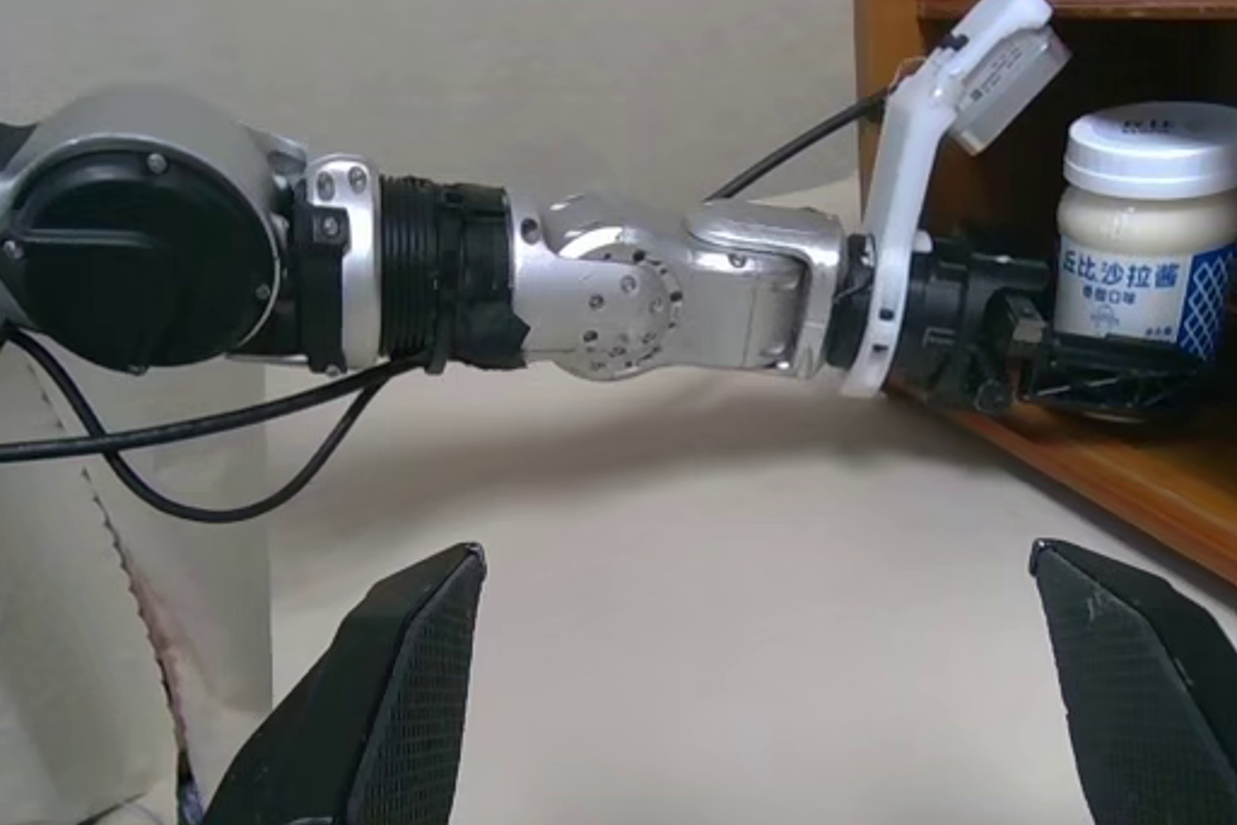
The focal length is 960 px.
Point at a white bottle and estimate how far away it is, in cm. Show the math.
Location: (1153, 208)
Edge pixels: (1129, 335), (1170, 105)
Size in the image = √((1170 − 1129)² + (335 − 105)²) = 234 px
Actual size ≈ 7.4 cm
Depth = focal length × actual size / size in the image = 960 × 7.4 / 234 = 30.4 cm
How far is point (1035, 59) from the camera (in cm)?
28.6
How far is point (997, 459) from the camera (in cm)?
37.7
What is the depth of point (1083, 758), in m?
0.096
